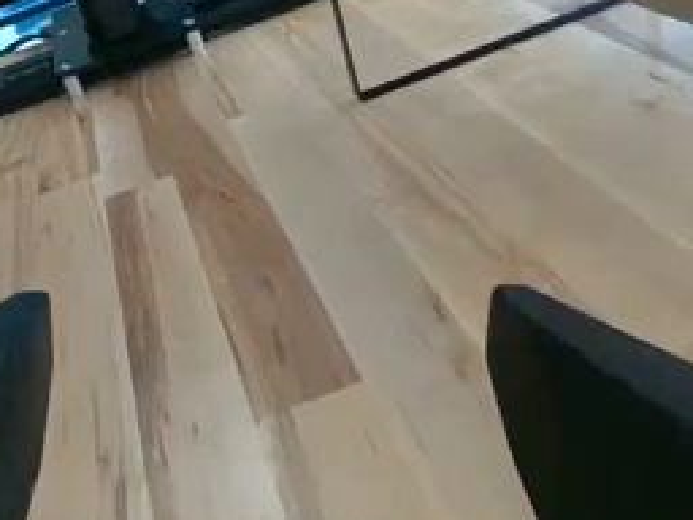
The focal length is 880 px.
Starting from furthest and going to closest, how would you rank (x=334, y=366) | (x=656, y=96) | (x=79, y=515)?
(x=656, y=96) > (x=334, y=366) > (x=79, y=515)

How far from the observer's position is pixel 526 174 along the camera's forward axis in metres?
0.437

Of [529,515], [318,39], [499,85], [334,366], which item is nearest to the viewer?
[529,515]

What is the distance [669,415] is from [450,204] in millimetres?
355

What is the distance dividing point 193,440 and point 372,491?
7.4 cm

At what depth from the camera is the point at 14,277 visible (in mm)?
466

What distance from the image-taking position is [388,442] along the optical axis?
1.035ft

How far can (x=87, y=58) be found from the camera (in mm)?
682

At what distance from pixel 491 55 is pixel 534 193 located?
166 millimetres

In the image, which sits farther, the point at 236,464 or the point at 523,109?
the point at 523,109

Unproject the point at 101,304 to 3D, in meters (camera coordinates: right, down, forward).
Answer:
(-0.121, 0.023, 0.427)

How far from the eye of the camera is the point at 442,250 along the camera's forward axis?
0.402 meters

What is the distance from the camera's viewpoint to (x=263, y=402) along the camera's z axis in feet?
1.135

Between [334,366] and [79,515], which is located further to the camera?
[334,366]

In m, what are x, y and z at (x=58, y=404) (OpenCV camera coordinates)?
(-0.124, 0.063, 0.370)

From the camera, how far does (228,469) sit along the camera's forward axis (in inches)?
12.61

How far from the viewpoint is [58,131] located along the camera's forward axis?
0.632 m

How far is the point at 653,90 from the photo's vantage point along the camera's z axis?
474 mm

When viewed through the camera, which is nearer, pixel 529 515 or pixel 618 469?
pixel 618 469

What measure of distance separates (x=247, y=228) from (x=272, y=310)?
75 mm

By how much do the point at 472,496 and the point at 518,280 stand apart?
0.109 m

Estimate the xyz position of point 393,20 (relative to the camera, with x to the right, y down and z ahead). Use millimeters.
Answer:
(34, -177, 652)

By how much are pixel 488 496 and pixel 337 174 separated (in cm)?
22.7
